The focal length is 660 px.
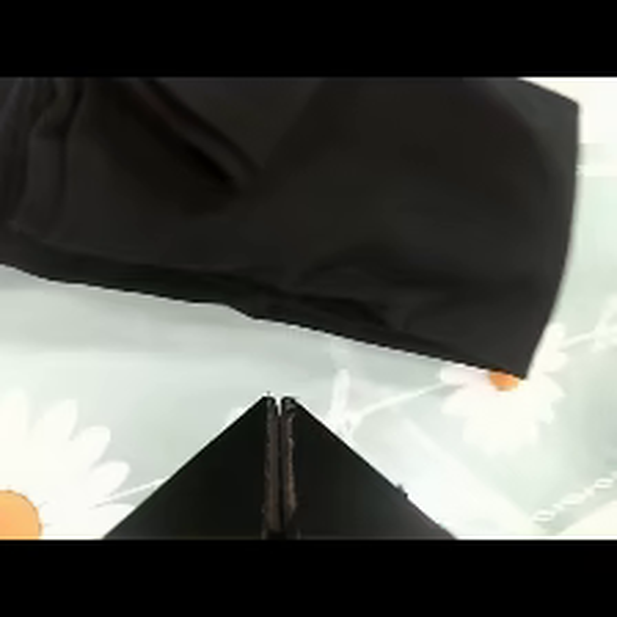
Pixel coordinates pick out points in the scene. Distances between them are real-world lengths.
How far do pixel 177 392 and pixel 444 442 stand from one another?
0.569 feet

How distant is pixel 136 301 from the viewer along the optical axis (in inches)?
11.51

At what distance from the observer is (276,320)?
0.327 meters

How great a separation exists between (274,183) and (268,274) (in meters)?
0.041

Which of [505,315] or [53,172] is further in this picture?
[505,315]

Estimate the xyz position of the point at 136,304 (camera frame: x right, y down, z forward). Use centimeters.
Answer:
(-6.7, -0.7, 29.2)

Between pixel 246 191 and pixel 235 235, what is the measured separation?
2.0 cm

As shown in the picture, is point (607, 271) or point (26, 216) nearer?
point (26, 216)

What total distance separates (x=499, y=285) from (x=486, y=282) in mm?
10

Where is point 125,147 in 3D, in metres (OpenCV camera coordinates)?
(-0.064, -0.068, 0.263)

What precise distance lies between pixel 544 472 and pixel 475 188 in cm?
21.1

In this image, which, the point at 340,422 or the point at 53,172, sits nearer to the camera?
the point at 53,172

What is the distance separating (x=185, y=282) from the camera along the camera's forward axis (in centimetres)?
29.6

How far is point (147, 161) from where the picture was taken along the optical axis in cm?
26.7

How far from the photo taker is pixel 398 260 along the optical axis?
12.99 inches

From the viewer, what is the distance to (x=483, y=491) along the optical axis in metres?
0.413

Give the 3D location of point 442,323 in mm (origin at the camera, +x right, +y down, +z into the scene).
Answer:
(84, 2, 360)

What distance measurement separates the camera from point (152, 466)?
29.8 centimetres

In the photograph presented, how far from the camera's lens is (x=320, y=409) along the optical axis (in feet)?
1.133

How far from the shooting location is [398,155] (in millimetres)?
320
